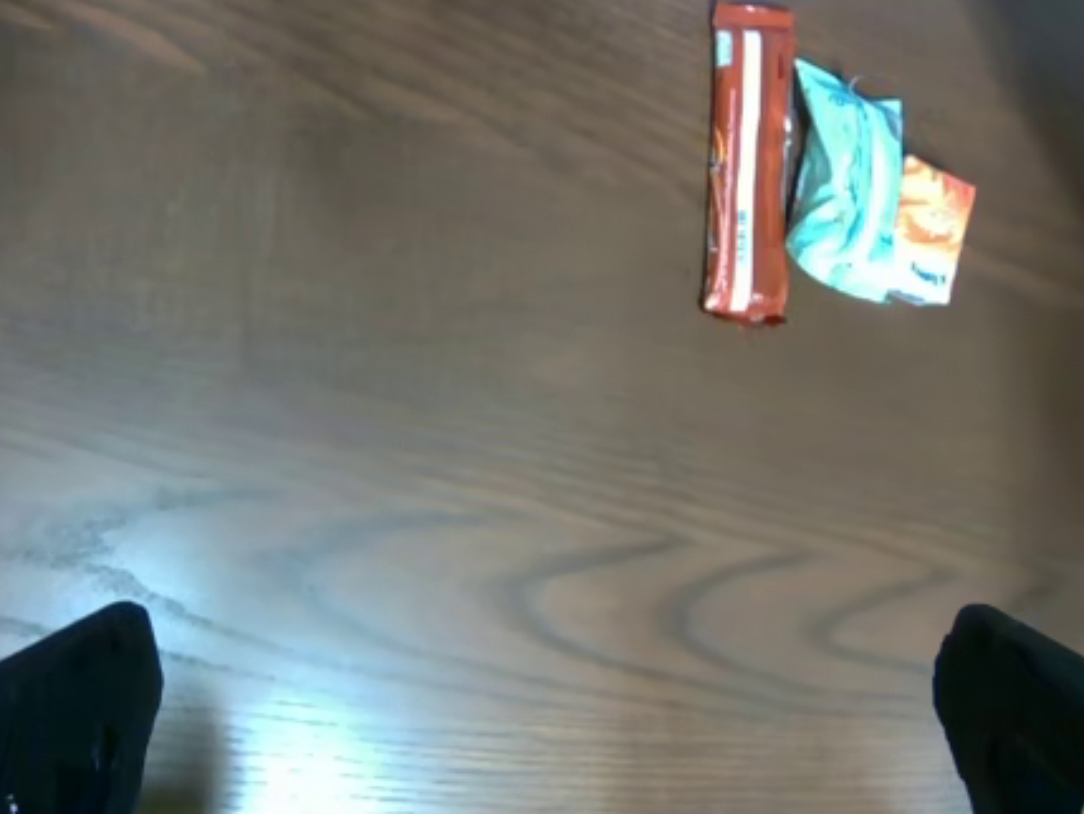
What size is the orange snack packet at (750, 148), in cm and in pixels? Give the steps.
Real size ≈ 17.4 cm
Edge pixels: (744, 321), (756, 5)
Size in pixels = √((756 - 744)² + (321 - 5)²) = 316 px
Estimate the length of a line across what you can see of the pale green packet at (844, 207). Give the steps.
Real size ≈ 11.2 cm
Edge pixels: (840, 289), (851, 87)
Size in pixels = √((851 - 840)² + (289 - 87)²) = 202 px
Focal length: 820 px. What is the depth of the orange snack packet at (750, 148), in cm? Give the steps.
Depth = focal length · real size / size in pixels = 820 · 17.4 / 316 = 45.2 cm
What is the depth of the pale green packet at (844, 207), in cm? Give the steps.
Depth = focal length · real size / size in pixels = 820 · 11.2 / 202 = 45.5 cm
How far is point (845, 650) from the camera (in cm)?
48.7
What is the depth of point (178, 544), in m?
0.37
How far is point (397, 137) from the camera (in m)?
0.40
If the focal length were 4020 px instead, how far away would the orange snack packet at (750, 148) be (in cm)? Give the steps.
Depth = focal length · real size / size in pixels = 4020 · 17.4 / 316 = 221.4 cm
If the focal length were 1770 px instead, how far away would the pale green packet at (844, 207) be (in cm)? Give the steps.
Depth = focal length · real size / size in pixels = 1770 · 11.2 / 202 = 98.1 cm
